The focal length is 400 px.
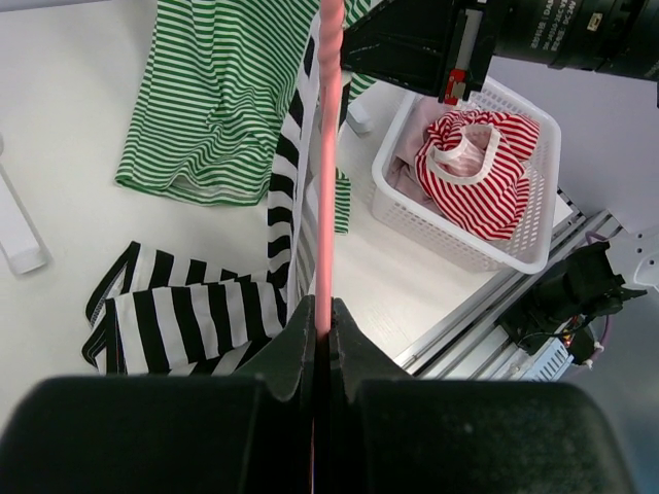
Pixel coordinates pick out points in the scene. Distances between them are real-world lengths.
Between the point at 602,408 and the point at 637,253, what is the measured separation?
0.828ft

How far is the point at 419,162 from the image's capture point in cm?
57.3

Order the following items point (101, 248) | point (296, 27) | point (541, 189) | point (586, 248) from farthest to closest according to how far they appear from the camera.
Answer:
point (541, 189), point (586, 248), point (296, 27), point (101, 248)

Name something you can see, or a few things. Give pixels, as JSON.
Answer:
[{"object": "pink hanger", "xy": [330, 144]}]

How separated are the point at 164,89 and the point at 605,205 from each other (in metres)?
0.83

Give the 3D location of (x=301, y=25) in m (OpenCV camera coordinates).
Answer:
(-0.037, -0.278, 0.491)

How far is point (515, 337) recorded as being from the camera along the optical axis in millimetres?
579

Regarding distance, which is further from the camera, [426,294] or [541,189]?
[541,189]

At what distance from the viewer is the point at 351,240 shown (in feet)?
1.88

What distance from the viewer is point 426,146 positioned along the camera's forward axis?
579mm

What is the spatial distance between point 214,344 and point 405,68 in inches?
13.63

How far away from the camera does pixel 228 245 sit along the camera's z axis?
0.51 m

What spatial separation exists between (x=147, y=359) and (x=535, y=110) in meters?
0.70

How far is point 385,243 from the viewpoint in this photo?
0.59 m

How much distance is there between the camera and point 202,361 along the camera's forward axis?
0.44m

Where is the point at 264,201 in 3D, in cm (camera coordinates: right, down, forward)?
(-9.3, -6.9, 55.6)

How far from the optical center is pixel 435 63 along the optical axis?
240 millimetres

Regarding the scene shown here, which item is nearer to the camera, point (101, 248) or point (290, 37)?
point (101, 248)
